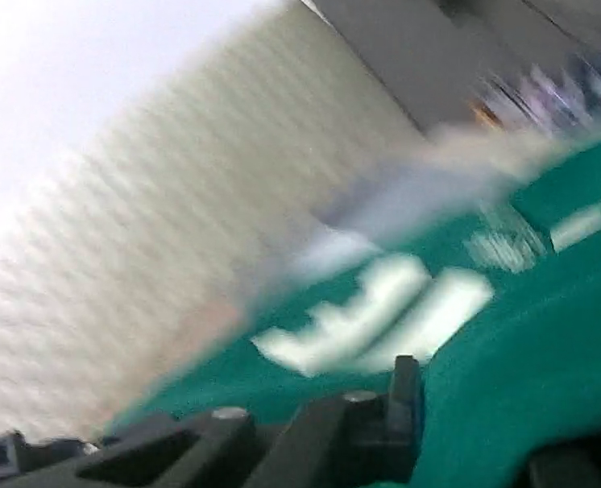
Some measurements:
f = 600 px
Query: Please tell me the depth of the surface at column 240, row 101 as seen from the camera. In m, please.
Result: 1.17
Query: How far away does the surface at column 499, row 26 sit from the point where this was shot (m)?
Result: 1.43
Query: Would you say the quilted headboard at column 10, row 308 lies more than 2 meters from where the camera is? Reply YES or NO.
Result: NO.
